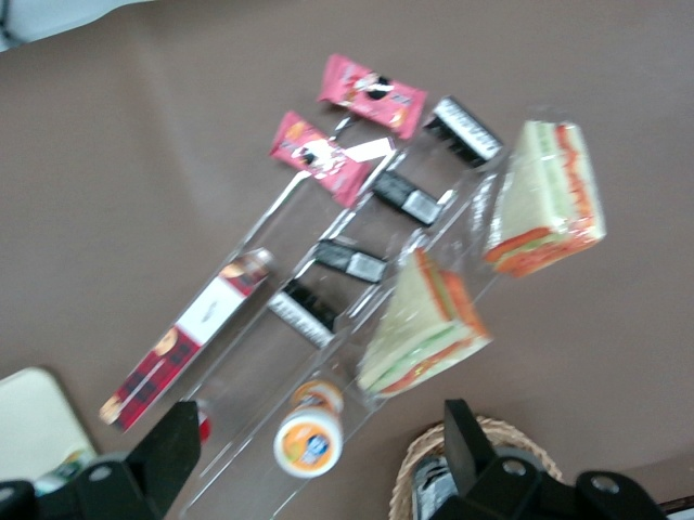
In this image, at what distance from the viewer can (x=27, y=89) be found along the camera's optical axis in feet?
1.83

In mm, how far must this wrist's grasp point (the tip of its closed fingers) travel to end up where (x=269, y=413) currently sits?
472

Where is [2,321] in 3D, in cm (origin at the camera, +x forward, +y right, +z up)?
(58.6, -49.4, -8.6)

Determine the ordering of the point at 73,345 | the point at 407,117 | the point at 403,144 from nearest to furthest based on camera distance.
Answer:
the point at 407,117
the point at 403,144
the point at 73,345

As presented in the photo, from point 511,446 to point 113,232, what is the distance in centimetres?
60.6

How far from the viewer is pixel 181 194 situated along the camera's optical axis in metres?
0.56

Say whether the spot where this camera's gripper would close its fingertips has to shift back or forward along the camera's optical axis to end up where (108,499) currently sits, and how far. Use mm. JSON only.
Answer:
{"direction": "back", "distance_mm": 69}

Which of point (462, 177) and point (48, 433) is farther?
point (48, 433)

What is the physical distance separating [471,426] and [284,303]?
32.7cm

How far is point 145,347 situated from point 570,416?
0.60 m

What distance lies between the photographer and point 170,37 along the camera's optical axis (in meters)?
0.55

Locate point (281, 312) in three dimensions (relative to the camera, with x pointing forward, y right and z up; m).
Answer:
(0.429, -0.072, -0.053)

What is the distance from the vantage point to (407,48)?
54.0cm

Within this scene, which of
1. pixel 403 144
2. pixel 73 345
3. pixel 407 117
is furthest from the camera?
pixel 73 345

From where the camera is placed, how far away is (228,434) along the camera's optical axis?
591mm

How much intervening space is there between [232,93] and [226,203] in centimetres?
14.5

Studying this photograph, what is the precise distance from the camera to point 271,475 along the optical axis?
595 millimetres

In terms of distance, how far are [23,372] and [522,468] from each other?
0.71 metres

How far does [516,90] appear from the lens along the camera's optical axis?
54.1 cm

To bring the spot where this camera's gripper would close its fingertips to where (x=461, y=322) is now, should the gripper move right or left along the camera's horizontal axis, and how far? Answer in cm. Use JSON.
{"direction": "right", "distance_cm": 9.3}

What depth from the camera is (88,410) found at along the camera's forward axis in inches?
23.42

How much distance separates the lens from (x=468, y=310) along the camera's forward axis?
0.34 m

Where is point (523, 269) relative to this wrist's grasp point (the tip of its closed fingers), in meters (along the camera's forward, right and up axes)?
(0.232, 0.169, 0.045)

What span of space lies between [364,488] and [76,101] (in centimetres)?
66.8

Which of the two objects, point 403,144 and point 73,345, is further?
point 73,345

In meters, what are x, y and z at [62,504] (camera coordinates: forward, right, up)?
(0.092, -0.064, -0.054)
